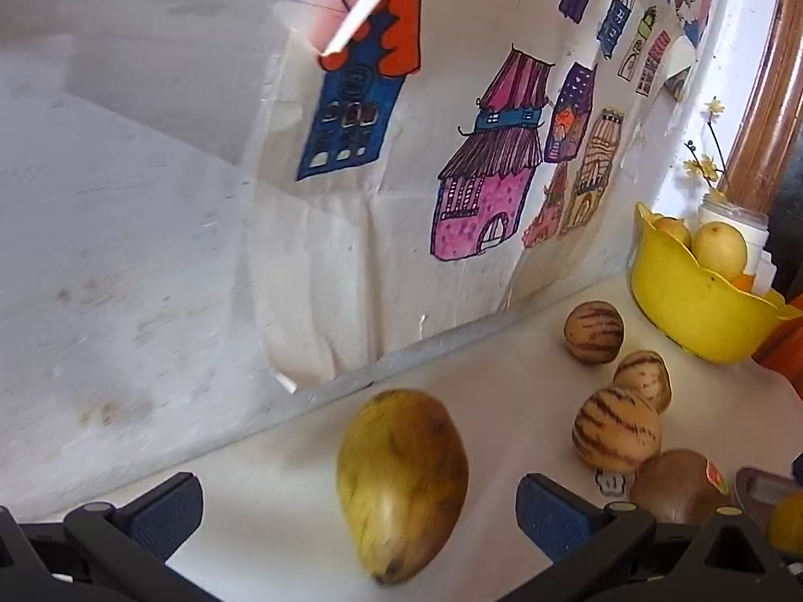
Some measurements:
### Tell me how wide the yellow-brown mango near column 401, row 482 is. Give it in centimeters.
5.0 centimeters.

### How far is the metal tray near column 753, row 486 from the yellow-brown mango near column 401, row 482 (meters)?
0.297 meters.

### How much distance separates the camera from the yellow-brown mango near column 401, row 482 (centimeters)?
16.3 centimeters.

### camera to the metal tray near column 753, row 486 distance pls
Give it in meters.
0.264 meters.

